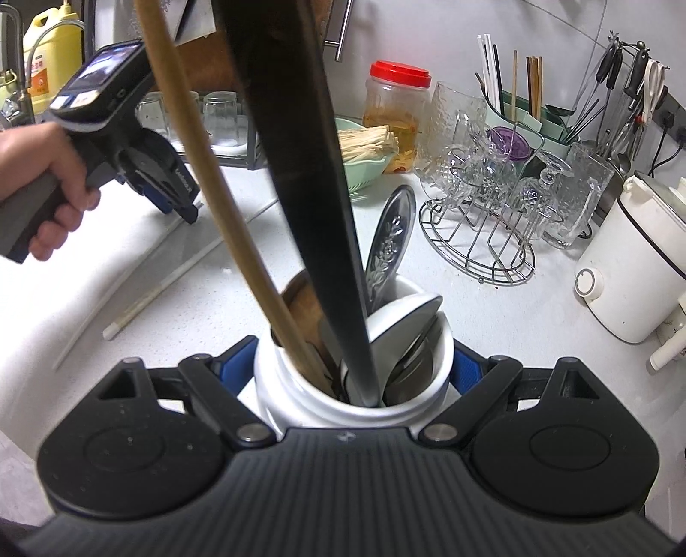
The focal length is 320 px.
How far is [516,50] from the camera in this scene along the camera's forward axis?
1.300 ft

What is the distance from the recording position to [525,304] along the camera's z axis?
0.321 meters

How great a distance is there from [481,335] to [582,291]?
0.183m

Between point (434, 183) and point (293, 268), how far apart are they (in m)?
0.291

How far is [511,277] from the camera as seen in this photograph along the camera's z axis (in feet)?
1.129

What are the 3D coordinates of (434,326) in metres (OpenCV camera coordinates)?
(0.033, 0.024, 0.114)

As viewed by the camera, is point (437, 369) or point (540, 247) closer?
point (437, 369)

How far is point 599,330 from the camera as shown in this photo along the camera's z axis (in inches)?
12.08

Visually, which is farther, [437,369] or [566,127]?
[566,127]

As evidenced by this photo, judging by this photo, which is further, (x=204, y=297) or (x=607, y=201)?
(x=607, y=201)

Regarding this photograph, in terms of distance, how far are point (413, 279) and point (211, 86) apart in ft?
1.396

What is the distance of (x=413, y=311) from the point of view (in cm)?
10.3

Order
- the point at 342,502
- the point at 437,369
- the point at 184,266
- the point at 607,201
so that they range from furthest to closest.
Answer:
the point at 607,201
the point at 184,266
the point at 437,369
the point at 342,502

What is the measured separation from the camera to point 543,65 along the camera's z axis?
40.1 centimetres

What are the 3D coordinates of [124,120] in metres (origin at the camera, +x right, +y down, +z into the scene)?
(-0.162, -0.104, 0.172)

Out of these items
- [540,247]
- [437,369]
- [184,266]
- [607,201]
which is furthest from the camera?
[607,201]

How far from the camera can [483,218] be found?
42.8 centimetres

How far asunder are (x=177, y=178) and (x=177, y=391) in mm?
213

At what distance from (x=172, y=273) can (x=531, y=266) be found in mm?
421

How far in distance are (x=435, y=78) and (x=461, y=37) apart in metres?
0.092

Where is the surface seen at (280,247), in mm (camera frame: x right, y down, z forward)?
(-68, -16, 321)

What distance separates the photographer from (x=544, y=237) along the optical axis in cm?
42.9

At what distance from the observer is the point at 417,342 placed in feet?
0.352
